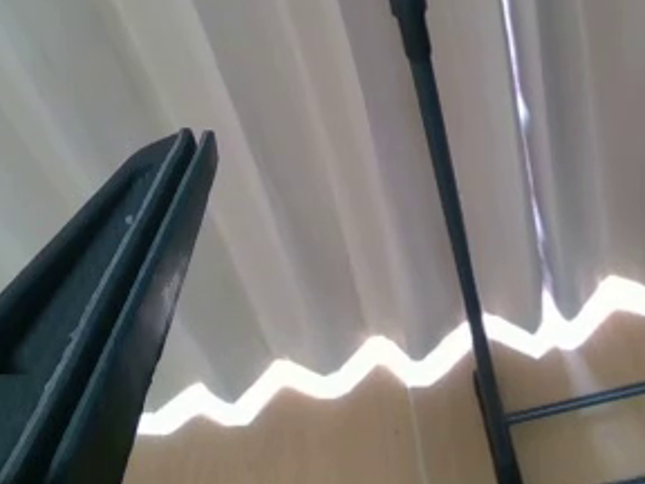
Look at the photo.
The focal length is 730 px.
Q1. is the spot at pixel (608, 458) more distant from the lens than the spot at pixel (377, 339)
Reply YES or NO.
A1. NO

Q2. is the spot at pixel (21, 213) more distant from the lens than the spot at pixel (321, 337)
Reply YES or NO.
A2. NO

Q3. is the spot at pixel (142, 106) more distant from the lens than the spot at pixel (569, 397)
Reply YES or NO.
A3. NO

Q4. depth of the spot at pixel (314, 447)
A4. Roughly 4.5 feet from the viewpoint.

